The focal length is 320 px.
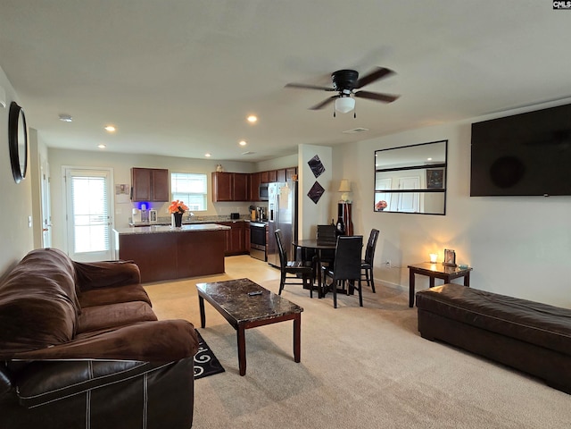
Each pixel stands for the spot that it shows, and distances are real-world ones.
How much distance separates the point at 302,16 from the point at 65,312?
215 cm

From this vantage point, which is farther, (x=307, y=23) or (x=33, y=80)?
(x=33, y=80)

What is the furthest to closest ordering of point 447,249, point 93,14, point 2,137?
1. point 447,249
2. point 2,137
3. point 93,14

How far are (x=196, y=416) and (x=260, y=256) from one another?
17.9 feet

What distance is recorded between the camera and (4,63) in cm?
241

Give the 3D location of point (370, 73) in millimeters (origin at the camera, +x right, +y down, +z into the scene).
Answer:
(702, -1158, 2617)

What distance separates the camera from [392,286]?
5.14m

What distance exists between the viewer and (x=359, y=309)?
13.4 feet

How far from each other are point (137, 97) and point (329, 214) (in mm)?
4082

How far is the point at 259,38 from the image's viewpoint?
206cm

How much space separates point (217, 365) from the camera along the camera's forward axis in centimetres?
271

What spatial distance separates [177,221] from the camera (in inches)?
232

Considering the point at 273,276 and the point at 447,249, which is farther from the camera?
the point at 273,276

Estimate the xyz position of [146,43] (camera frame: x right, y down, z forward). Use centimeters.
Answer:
(-93, -114, 212)

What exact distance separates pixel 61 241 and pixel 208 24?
664cm

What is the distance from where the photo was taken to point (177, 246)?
18.3 ft

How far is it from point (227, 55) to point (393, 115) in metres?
2.41

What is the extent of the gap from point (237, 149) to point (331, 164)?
196cm

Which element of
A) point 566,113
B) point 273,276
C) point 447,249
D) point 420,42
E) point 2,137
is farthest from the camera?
point 273,276

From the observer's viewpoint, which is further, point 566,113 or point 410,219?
point 410,219

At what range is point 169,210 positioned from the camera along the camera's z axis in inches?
229

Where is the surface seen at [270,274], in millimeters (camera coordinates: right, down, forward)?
(-281, 1149, 6059)

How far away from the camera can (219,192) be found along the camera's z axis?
26.8 feet
